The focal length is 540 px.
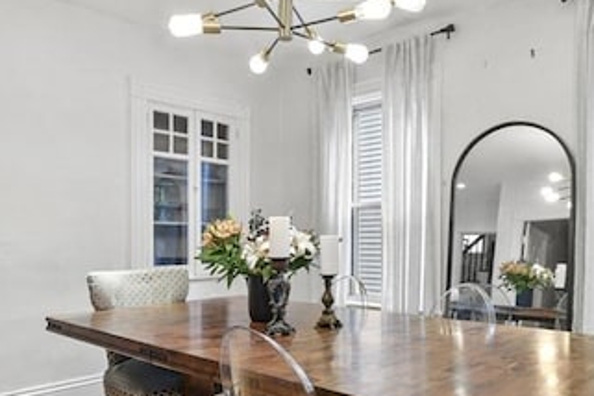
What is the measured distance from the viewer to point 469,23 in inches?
149

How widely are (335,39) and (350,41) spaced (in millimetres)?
118

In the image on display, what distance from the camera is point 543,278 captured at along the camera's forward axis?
3.23m

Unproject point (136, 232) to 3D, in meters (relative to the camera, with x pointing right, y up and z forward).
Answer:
(-1.17, -0.26, 4.09)

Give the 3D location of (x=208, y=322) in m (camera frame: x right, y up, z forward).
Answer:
(-0.39, -0.56, 2.43)

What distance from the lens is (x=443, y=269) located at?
3.73 m

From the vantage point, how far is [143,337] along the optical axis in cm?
209

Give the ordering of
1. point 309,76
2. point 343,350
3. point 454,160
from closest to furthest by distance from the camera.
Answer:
point 343,350 < point 454,160 < point 309,76

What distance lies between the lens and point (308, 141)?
4838mm

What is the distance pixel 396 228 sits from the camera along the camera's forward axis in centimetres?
401

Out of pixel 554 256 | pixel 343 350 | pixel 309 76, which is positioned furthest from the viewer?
pixel 309 76

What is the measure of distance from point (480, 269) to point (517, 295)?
30 cm

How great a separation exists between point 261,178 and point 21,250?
82.2 inches

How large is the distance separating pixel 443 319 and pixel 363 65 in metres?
2.52

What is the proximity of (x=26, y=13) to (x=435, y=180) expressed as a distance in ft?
9.45

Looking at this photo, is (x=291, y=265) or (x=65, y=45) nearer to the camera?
(x=291, y=265)

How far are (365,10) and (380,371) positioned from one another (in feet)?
4.70

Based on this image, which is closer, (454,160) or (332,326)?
(332,326)

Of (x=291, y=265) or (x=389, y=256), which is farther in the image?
(x=389, y=256)

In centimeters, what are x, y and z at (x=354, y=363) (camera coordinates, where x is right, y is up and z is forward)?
(18, -52, 166)

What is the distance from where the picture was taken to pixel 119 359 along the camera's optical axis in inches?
114

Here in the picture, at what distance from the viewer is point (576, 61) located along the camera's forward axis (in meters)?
3.22

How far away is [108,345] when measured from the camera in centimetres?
218
